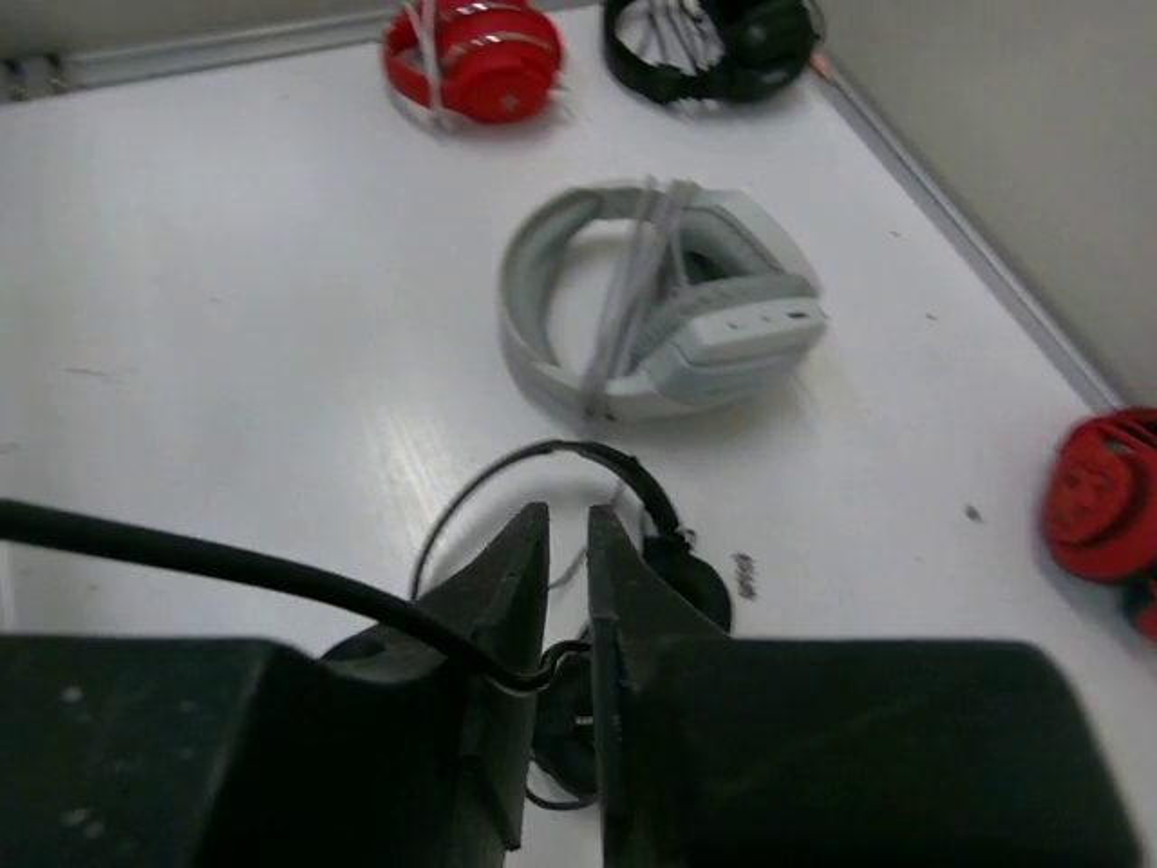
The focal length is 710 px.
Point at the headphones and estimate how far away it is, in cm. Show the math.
Location: (496, 46)
Edges: (384, 61), (561, 61)
Span in the image = 561 − 384 = 177 px
Real span ≈ 13.9 cm
Depth = focal length × real span / span in the image = 710 × 13.9 / 177 = 55.8 cm
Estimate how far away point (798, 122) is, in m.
0.634
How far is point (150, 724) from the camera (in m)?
0.031
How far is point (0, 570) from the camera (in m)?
0.380
